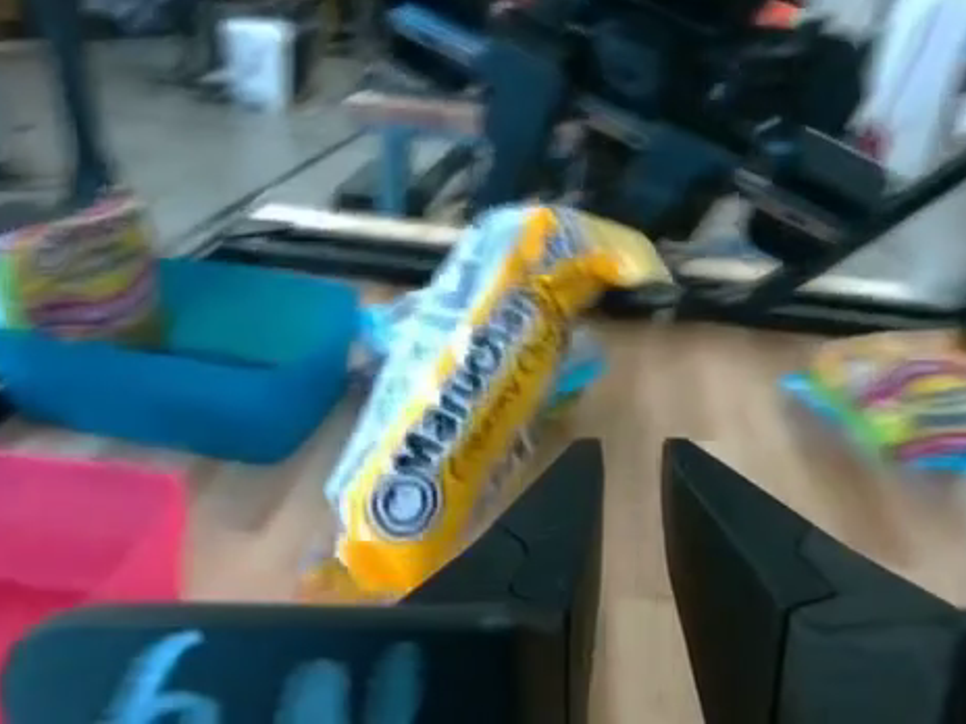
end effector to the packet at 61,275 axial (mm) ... 271
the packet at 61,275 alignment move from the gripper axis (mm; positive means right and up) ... (-301, -30)
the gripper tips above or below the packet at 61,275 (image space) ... below
